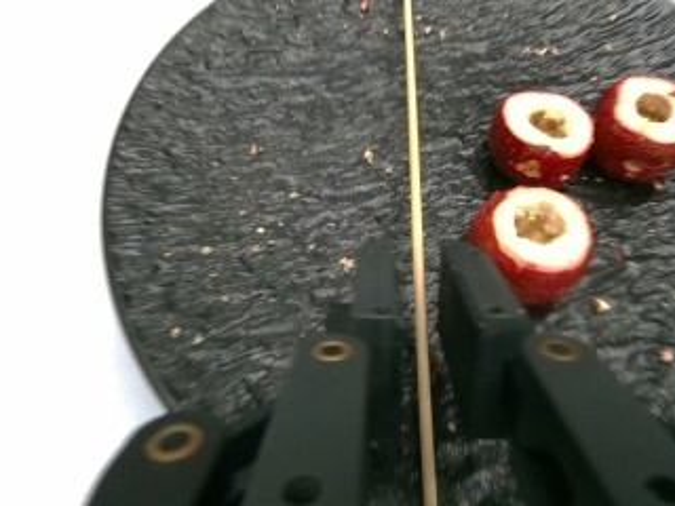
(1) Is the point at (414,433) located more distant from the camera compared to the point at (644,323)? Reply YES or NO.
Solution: NO
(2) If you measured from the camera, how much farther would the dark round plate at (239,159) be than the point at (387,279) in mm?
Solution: 51 millimeters
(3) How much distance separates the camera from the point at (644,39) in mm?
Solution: 157 millimeters
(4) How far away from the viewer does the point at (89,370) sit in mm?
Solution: 126 millimeters
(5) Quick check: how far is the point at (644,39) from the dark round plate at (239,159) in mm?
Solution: 149 millimeters
